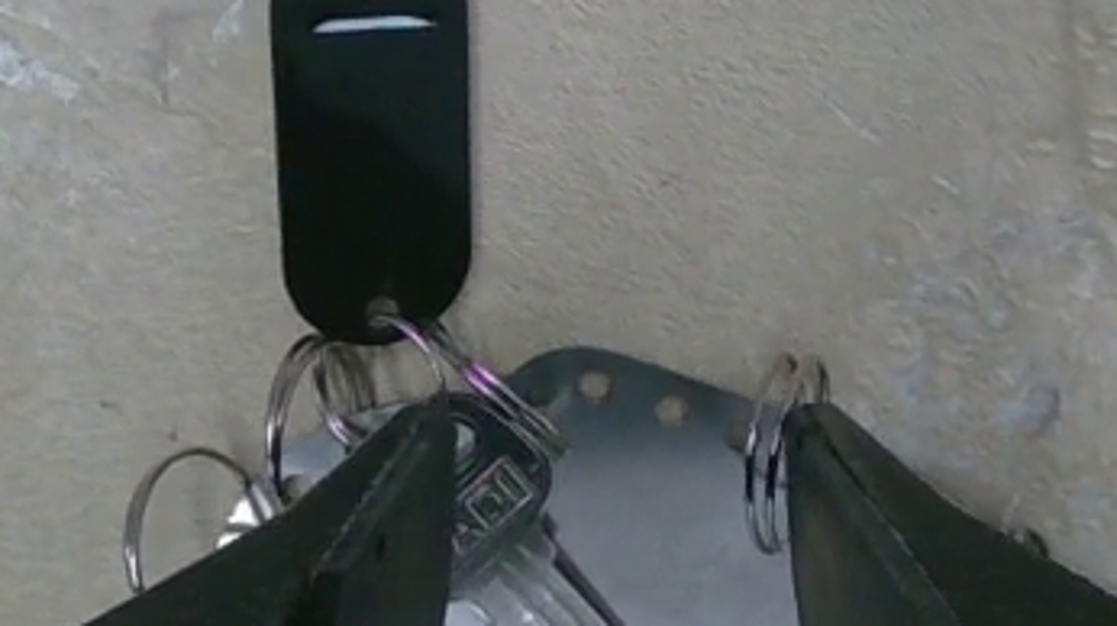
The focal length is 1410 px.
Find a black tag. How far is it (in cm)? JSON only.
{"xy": [369, 4], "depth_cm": 15.8}
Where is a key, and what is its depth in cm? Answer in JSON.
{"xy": [514, 569], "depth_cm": 17.5}
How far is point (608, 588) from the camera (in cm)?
17.6
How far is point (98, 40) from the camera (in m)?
0.16
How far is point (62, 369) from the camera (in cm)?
16.7
